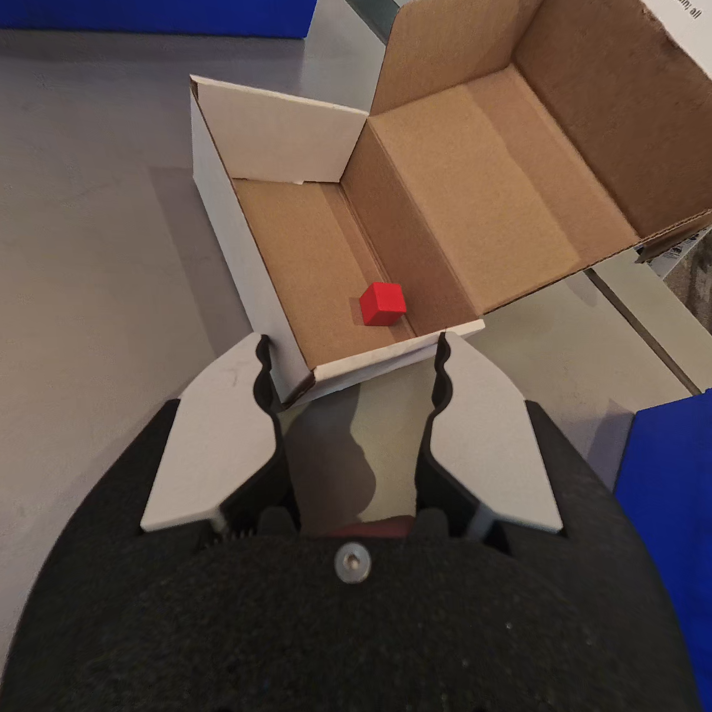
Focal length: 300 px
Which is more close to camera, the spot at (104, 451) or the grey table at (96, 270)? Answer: The spot at (104, 451)
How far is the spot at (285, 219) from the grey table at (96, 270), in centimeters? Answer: About 10.7 centimeters
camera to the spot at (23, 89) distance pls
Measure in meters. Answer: About 0.161 meters
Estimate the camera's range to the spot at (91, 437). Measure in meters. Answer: About 0.120 meters
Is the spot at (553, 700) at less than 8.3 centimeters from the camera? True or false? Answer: True
